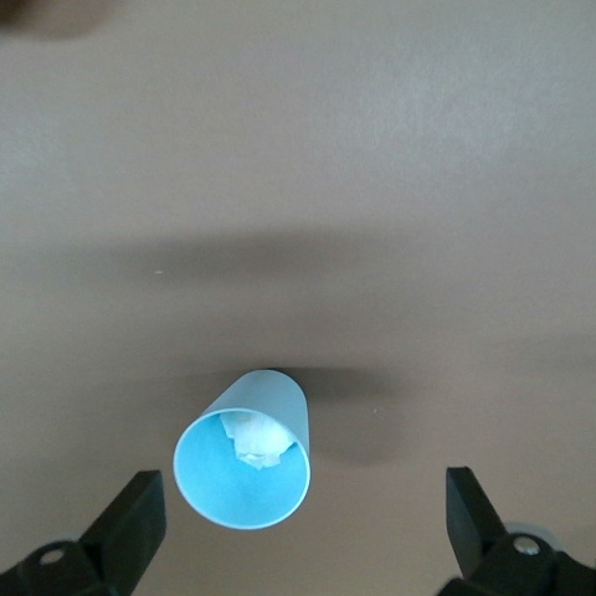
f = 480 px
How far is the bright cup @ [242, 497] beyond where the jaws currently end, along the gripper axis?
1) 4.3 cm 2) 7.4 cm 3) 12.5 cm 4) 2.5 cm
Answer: 3
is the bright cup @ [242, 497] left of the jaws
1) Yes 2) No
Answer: 1
